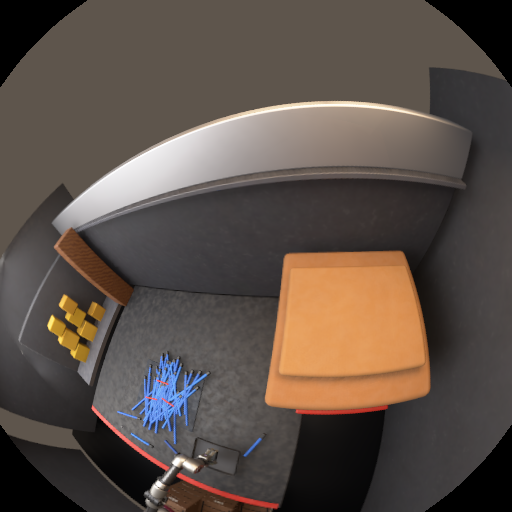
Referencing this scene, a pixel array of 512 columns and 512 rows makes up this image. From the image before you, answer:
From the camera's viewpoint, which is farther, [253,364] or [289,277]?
[253,364]

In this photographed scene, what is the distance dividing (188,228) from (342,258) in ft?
2.644

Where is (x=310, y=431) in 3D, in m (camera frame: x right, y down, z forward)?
(0.513, 1.653, 1.123)

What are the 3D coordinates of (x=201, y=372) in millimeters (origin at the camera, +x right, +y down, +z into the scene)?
(-391, 837, 1104)

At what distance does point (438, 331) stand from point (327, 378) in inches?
35.66

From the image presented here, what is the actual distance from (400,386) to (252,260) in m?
0.975

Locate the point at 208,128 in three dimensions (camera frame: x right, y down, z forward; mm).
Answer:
(-164, -440, 517)

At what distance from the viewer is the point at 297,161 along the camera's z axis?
1.878 ft

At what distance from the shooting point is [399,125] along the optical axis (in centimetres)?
36.2

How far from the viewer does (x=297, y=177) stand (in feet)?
1.910

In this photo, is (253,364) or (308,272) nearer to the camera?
(308,272)

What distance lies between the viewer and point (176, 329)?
1411mm

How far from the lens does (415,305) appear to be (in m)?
0.498

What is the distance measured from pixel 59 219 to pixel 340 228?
2.477 meters

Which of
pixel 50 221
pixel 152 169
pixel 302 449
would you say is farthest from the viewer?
pixel 50 221

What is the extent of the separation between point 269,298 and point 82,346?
7.316 feet

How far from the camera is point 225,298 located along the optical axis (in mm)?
1514

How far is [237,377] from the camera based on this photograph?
1.065m

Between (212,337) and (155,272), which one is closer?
(212,337)

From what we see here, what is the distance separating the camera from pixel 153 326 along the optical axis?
1474 mm

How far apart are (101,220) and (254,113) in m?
1.182

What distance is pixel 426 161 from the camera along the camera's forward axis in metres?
0.409

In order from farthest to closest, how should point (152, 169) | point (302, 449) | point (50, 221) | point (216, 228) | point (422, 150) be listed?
point (50, 221)
point (302, 449)
point (216, 228)
point (152, 169)
point (422, 150)
